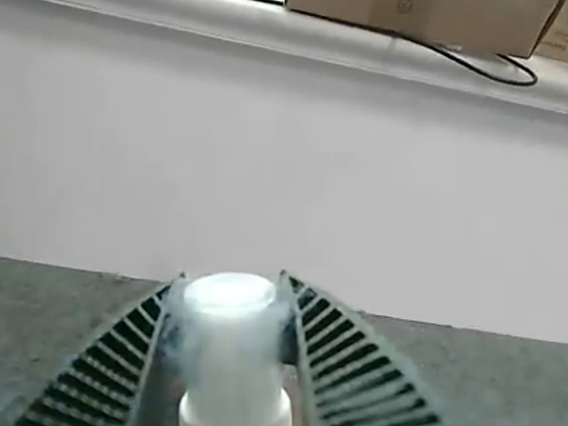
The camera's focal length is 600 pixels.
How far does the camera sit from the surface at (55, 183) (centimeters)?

That's 49.9cm.

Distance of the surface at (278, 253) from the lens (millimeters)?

Maybe 562mm.

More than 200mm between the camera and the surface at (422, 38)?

Yes.

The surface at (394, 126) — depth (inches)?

The camera is 20.0in from the surface at (394, 126).

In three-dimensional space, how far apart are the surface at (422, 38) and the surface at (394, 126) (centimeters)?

12.4cm or so.

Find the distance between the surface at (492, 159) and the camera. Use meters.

0.535m from the camera.

